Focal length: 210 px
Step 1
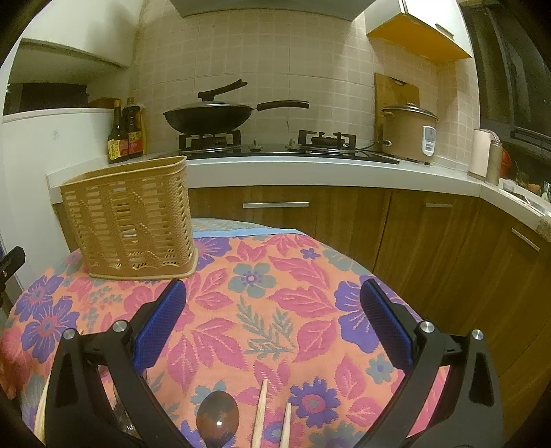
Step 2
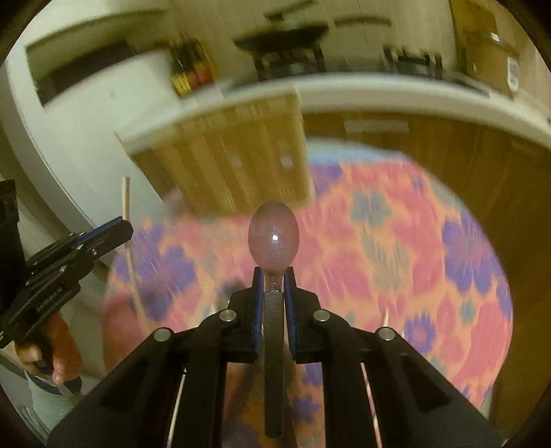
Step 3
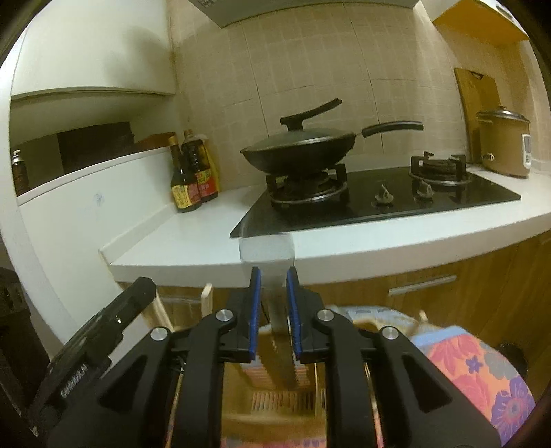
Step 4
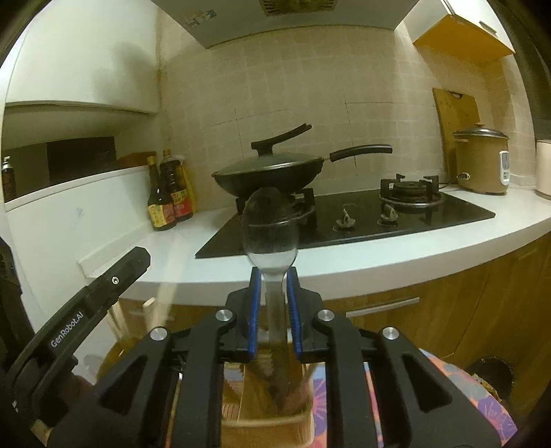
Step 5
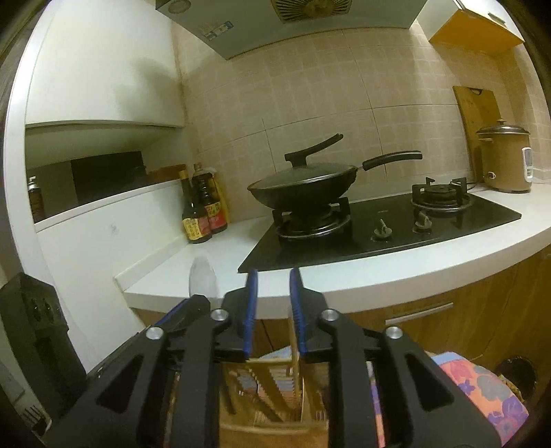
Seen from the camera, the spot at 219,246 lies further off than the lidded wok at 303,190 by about 0.183 meters.
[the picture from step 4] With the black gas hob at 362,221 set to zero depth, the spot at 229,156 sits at 0.397 meters.
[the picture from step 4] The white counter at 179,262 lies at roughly 0.408 meters from the camera.
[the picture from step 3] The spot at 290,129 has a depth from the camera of 0.540 meters.
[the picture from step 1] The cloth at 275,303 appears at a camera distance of 0.225 meters.
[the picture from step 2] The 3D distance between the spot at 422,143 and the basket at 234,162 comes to 0.422 meters.
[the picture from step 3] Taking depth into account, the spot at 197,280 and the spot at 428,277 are 0.409 meters apart.
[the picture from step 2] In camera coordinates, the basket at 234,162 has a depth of 0.231 meters.
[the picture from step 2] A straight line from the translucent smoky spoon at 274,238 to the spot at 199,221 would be 0.225 meters long.
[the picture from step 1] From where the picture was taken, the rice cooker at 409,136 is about 0.679 meters away.
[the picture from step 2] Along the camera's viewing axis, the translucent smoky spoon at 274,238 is 0.128 meters out.
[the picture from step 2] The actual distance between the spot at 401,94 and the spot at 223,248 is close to 0.419 meters.
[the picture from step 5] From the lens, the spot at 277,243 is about 0.544 meters away.
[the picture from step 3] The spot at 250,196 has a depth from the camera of 0.713 meters.
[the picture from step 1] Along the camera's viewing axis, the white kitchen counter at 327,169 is 0.429 meters out.
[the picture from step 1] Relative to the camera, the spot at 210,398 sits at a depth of 0.120 meters.
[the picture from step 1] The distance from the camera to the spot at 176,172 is 0.204 meters.
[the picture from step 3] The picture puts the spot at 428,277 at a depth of 0.285 meters.
